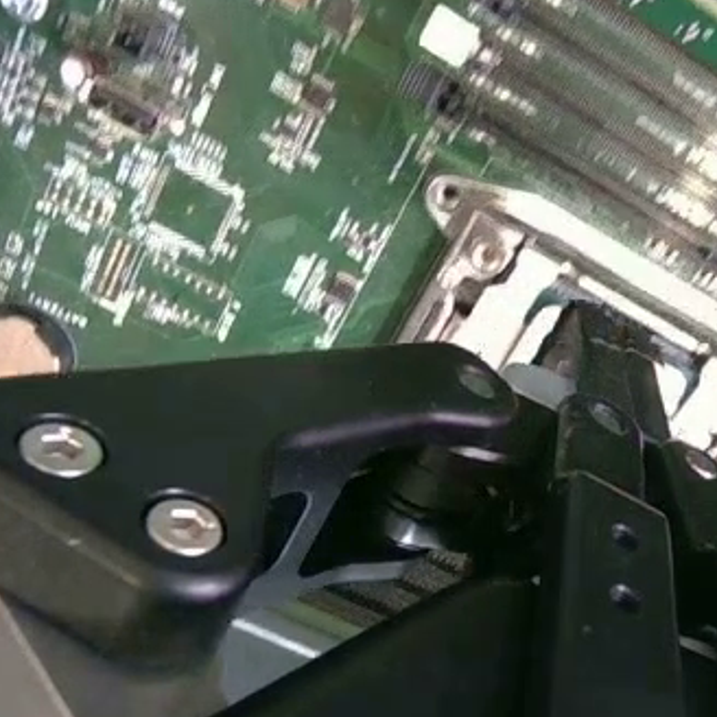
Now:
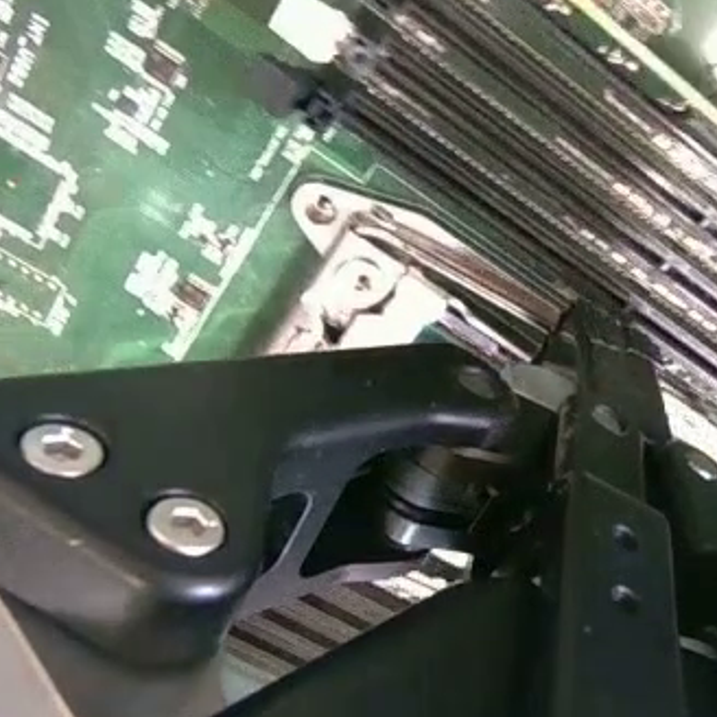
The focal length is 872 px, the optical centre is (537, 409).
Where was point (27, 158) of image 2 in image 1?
[203, 186]
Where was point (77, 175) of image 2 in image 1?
[244, 195]
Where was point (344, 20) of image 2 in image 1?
[474, 32]
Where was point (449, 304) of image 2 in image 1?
[560, 271]
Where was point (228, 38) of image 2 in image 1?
[370, 65]
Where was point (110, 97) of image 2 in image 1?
[273, 126]
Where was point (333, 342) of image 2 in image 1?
[462, 315]
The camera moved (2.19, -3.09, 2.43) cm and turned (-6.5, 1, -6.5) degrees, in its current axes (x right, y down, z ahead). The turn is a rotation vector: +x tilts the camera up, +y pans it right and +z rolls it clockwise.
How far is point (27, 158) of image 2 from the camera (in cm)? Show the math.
Same point in image 1: (203, 186)
Lens distortion: too large to triangulate
Estimated depth ≈ 14.7 cm
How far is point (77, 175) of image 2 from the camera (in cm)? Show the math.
Same point in image 1: (244, 195)
Lens distortion: small
With the camera's turn undone = (244, 195) rotated by (6.5, -1, 6.5) degrees = (249, 51)
Shift in x = 249 − 77 = 172 px
Pixels from centre = 249 − 537 = -288 px
Depth = (focal length × move right − pixels from centre × move ahead) ÷ shift = (872 × 2.19 − (-288) × 2.43) ÷ 172 = (1909.68 − (-699.84)) ÷ 172 = 2609.52 ÷ 172 = 15.2 cm
